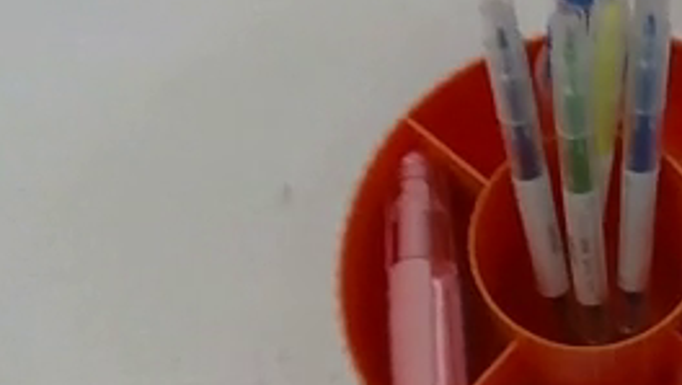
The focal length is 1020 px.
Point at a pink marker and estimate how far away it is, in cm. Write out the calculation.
Pixel: (427, 311)
Endpoints: (388, 288), (458, 284)
Apparent size = √((458 − 388)² + (288 − 284)²) = 70 px
Actual size ≈ 2.1 cm
Distance from the camera = focal length × actual size ÷ apparent size = 1020 × 2.1 ÷ 70 = 30.6 cm
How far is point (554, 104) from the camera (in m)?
0.260
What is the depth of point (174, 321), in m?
0.416
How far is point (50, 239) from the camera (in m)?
0.438
